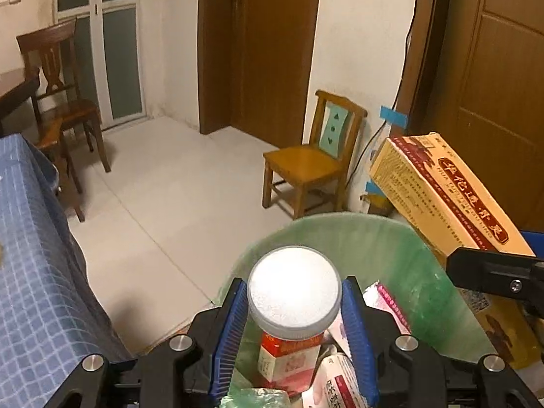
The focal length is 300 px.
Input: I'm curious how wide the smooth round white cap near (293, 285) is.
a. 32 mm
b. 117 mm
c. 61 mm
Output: a
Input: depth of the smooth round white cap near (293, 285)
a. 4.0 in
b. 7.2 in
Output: a
